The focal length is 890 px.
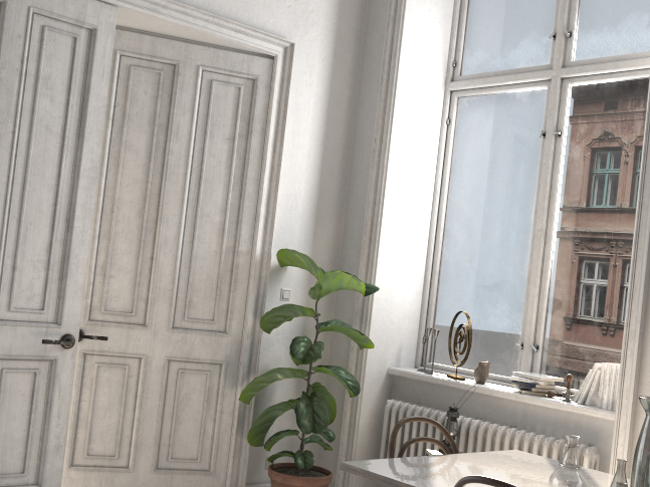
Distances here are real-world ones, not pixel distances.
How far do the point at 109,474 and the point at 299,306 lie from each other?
150 cm

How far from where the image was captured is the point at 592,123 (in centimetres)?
523

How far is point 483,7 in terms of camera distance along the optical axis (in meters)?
5.97

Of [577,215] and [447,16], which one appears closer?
[577,215]

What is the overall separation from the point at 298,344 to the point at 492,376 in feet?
4.20

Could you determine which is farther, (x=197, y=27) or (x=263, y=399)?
(x=263, y=399)

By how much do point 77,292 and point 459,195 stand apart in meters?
2.56

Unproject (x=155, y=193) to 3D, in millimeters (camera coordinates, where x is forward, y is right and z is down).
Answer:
(5376, -1018, -301)

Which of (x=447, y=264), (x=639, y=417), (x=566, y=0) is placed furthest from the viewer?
(x=447, y=264)

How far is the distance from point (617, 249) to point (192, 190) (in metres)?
2.53

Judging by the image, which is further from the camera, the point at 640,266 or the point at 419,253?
the point at 419,253

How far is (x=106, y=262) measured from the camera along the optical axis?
5279 mm

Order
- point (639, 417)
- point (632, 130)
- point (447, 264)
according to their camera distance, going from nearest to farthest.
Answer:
1. point (639, 417)
2. point (632, 130)
3. point (447, 264)

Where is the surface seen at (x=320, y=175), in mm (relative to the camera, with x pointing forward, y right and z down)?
(5866, -25, -448)

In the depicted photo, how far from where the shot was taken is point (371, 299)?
5.72 m

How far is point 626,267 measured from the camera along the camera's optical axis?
4.96 meters

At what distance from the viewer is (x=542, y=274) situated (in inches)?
211

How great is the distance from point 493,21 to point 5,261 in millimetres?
3420

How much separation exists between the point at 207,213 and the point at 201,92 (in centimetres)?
73

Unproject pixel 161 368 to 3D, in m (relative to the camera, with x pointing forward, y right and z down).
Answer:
(5.36, -0.98, 0.75)

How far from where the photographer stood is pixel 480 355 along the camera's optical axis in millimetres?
5650

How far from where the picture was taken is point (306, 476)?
529 cm

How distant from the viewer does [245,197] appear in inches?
217
